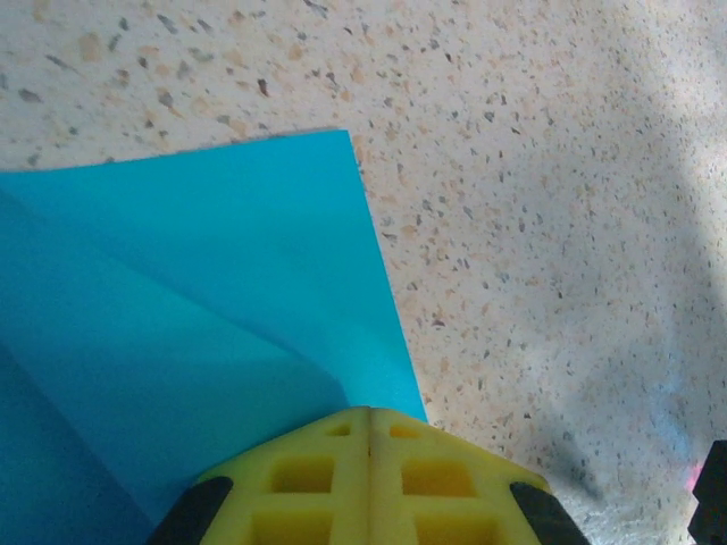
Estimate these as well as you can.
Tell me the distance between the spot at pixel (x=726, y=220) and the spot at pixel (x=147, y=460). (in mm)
285 millimetres.
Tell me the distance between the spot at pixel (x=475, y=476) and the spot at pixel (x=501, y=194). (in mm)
88 millimetres.
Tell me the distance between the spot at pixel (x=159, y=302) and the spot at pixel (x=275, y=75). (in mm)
53 millimetres.
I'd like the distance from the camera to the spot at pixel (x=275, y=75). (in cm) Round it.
9 centimetres.
